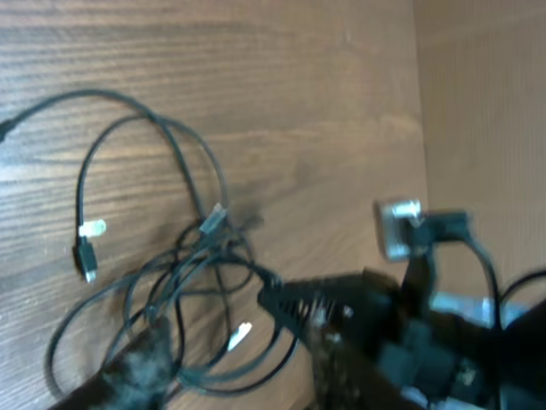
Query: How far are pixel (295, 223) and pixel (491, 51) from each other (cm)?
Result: 61.4 cm
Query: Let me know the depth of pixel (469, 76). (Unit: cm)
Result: 81.2 cm
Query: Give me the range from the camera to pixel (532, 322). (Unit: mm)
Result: 219 mm
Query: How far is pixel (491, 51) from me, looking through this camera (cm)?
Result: 78.0 cm
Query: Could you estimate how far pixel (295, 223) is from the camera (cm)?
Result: 47.8 cm
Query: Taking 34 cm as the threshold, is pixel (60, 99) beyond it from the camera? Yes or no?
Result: No
